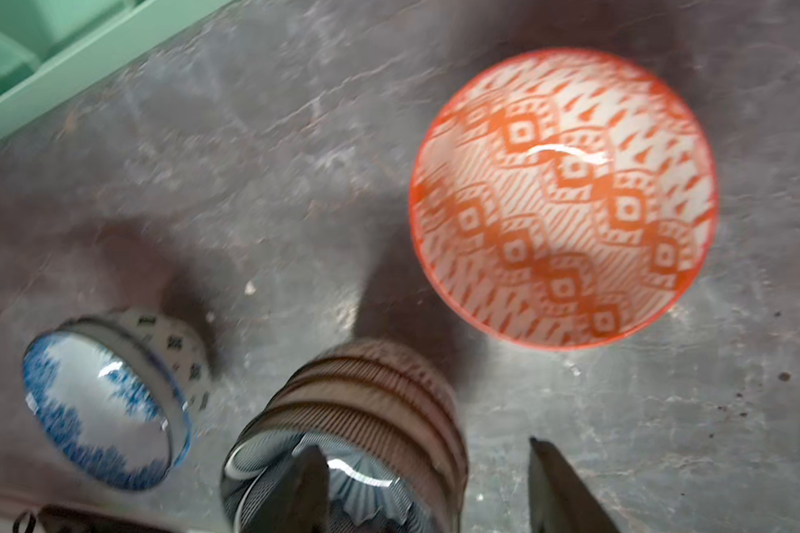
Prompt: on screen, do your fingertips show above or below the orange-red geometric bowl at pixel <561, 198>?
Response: below

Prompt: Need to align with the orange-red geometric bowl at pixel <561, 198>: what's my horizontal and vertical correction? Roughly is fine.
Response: right 7 centimetres; up 1 centimetre

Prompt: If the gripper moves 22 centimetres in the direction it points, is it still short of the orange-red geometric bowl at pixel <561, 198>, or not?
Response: nope

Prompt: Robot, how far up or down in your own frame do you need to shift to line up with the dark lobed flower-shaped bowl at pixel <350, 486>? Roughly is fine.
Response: down 14 centimetres

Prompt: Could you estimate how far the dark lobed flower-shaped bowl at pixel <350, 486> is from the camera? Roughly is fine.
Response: 24 centimetres

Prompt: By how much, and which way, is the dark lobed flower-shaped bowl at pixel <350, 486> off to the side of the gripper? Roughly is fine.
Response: left 4 centimetres

